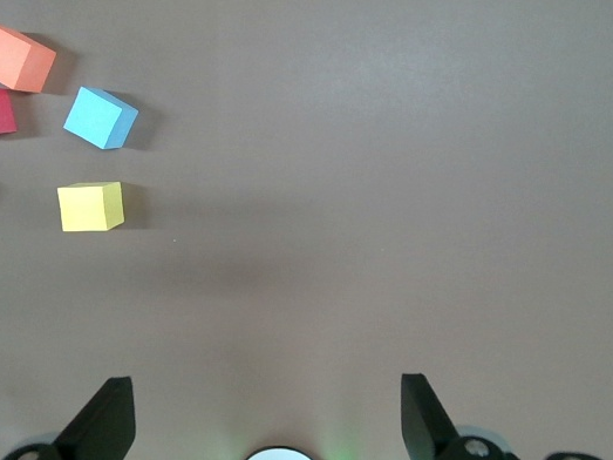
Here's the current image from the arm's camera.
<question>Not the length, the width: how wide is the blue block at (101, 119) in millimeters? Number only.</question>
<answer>76</answer>
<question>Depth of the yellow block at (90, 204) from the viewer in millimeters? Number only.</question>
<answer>600</answer>
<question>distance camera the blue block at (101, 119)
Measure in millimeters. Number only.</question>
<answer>578</answer>
